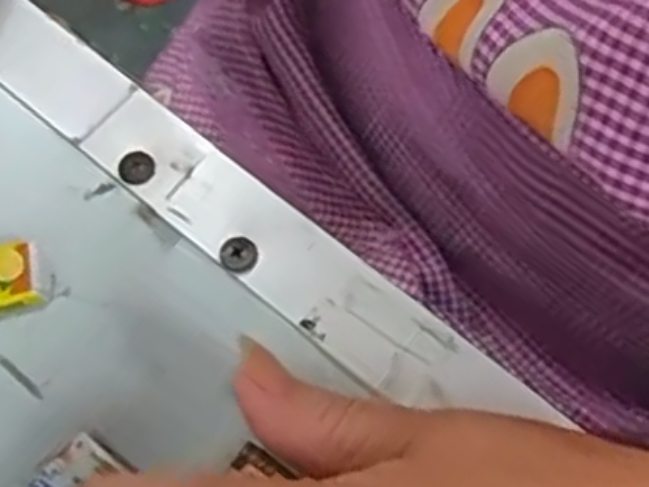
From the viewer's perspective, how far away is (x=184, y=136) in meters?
0.268

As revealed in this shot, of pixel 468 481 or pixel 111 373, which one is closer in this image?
pixel 468 481

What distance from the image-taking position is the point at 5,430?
9.76 inches

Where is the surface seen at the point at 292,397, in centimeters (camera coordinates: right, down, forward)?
(-0.7, 3.4, 21.4)

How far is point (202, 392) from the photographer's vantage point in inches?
9.53

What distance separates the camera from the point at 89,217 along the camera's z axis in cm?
26.6

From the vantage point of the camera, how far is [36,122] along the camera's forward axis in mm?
274

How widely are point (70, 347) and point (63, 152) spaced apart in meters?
0.056

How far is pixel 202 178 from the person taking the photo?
0.263m

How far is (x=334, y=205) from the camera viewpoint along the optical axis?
320 mm

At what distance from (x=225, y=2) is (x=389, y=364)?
176mm

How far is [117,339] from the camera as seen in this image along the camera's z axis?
0.827 feet

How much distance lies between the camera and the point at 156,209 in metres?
0.264

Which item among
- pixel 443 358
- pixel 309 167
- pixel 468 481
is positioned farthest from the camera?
pixel 309 167

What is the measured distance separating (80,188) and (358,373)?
0.094m

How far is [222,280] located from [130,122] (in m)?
0.055

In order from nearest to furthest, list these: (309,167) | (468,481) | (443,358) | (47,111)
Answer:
(468,481), (443,358), (47,111), (309,167)

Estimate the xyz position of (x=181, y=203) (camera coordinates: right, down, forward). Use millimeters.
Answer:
(-39, -11, 263)

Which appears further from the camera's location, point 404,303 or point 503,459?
point 404,303

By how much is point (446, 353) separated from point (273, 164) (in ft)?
0.400

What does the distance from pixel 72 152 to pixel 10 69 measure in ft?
0.114

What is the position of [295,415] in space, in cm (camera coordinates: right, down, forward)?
(-0.6, 3.8, 21.3)

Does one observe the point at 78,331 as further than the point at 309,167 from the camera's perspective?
No
